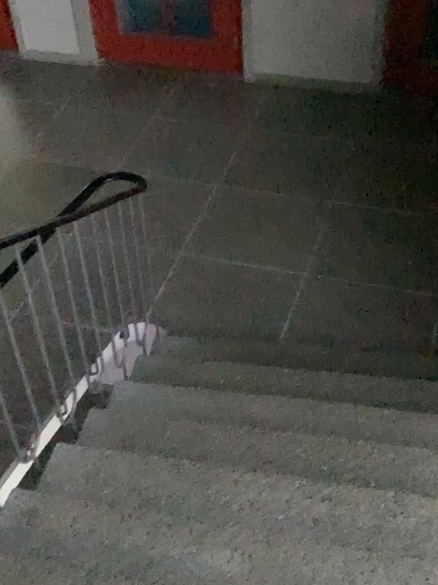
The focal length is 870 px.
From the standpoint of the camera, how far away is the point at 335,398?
360 centimetres

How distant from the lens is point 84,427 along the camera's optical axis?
3.20 meters

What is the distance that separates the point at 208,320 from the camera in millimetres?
4378

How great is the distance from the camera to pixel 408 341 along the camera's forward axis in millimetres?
4240

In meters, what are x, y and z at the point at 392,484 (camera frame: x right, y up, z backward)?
(0.57, -0.63, -2.88)

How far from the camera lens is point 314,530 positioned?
259 centimetres

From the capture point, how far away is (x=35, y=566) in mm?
2309

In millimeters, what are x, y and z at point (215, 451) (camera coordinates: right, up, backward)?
(-10, -558, -3056)

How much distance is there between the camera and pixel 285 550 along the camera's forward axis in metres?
2.47

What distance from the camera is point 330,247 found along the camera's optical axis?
4.96 meters

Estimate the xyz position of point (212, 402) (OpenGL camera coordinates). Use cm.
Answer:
(-3, -44, -350)

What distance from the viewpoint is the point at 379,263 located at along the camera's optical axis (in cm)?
479
